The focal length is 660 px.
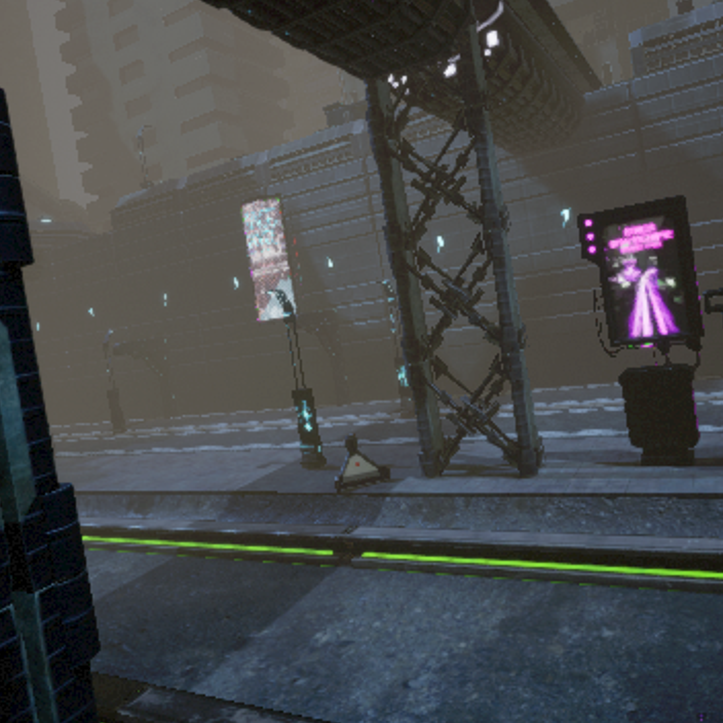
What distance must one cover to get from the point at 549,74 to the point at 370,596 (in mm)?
17508

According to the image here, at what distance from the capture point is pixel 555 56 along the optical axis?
2219cm

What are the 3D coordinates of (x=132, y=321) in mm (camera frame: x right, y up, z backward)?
(-14490, 2563, -40647)

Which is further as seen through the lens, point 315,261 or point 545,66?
point 315,261

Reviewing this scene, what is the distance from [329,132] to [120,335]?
738 inches

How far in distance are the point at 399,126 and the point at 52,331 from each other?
3510 centimetres

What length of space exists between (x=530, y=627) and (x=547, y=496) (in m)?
4.02

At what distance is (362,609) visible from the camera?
13.0 m

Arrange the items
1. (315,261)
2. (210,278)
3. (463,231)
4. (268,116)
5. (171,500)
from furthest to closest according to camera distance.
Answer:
(268,116)
(210,278)
(315,261)
(463,231)
(171,500)

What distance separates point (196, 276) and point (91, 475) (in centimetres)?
1584

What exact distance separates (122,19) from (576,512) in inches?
2312

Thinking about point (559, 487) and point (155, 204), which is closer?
point (559, 487)

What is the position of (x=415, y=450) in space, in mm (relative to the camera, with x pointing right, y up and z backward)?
(1663, -2786, -20985)

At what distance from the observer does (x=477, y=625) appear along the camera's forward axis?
38.7 feet

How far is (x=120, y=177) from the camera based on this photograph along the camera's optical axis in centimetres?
5826

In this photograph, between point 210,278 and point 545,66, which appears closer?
point 545,66

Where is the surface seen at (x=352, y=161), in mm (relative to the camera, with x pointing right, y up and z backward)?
(-531, 10017, -32368)

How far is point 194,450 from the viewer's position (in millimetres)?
26978

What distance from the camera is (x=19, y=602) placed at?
4694 mm

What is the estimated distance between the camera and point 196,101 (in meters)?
53.1

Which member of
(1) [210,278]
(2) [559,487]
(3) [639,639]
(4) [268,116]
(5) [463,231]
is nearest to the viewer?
(3) [639,639]

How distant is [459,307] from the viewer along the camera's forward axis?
54.2 feet

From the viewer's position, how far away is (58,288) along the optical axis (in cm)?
4318
